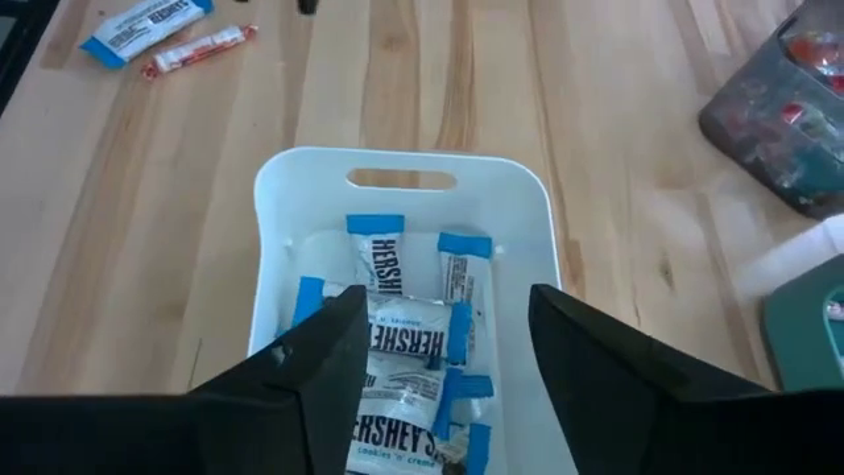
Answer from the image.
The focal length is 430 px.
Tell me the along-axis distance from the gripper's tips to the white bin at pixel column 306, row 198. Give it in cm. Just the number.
12.2
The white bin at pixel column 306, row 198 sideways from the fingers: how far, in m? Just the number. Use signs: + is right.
-0.070
